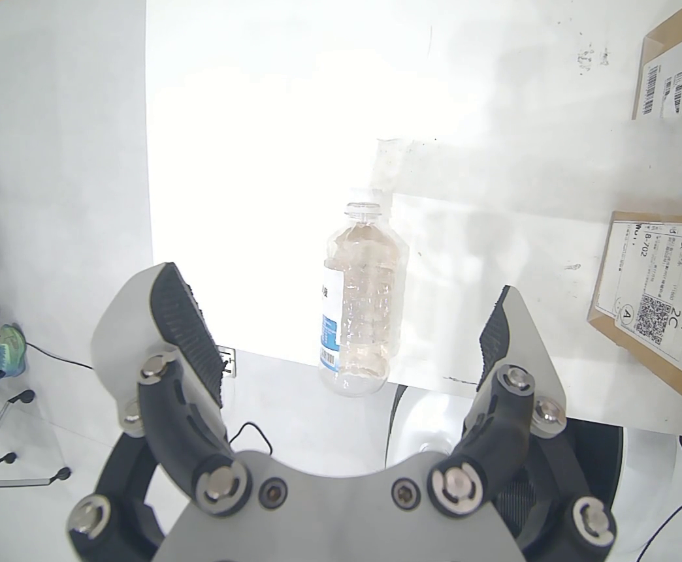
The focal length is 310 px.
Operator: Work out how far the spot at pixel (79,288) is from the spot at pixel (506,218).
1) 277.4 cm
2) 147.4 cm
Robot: 2)
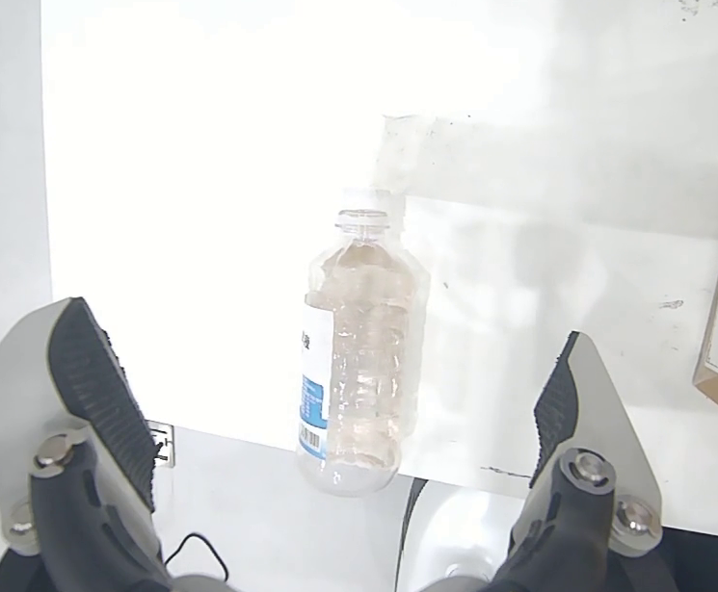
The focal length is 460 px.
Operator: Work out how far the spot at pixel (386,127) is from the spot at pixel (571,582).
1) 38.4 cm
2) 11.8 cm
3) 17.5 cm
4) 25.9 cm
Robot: 4)
